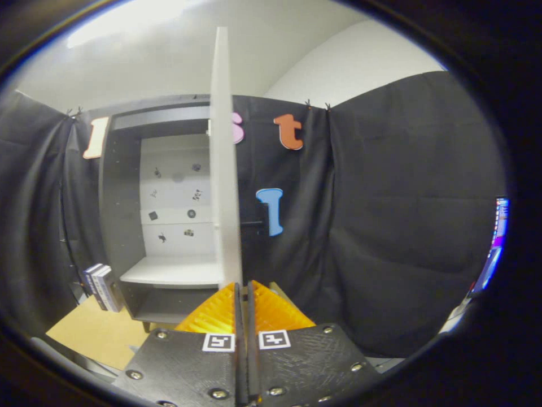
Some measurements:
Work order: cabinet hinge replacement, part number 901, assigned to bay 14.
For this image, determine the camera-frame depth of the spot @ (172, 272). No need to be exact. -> approx. 503 millimetres
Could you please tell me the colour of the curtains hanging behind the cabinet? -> They are black.
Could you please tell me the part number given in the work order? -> Part number 901.
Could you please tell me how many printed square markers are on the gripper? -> There are two printed square markers on the gripper.
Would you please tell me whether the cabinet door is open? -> Yes, it is open.
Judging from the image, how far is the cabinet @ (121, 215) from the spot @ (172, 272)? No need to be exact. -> approx. 291 millimetres
